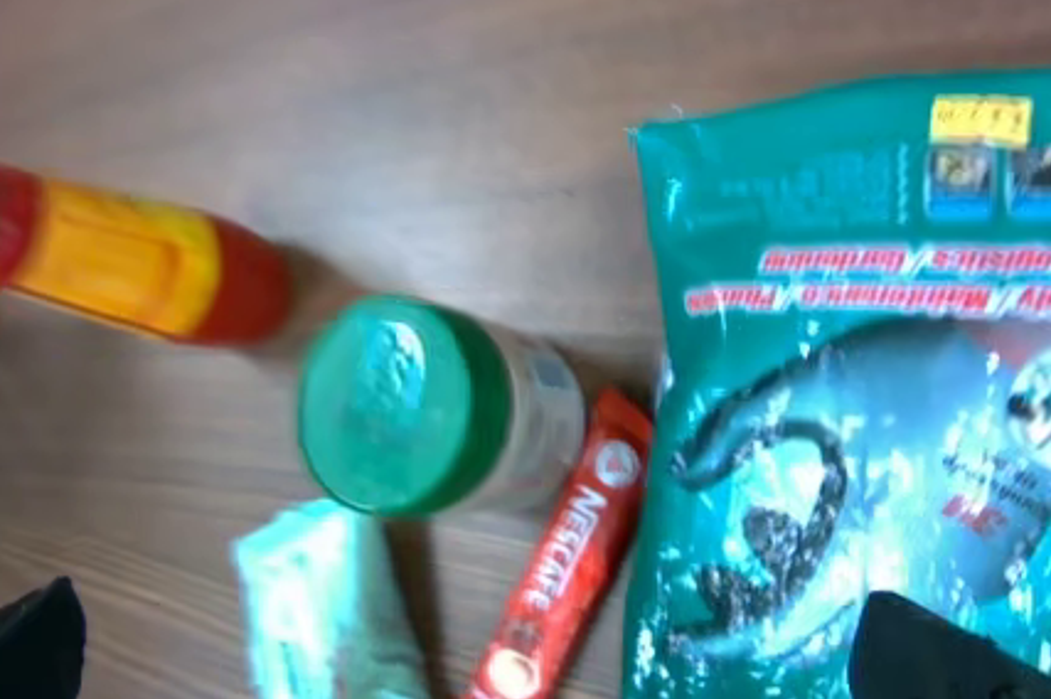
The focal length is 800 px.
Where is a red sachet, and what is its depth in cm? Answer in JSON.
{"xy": [550, 587], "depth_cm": 27.3}
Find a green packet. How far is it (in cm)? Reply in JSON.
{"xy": [919, 392], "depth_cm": 19.5}
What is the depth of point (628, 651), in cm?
23.3
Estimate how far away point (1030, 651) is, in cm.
18.8
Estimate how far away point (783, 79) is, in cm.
27.2
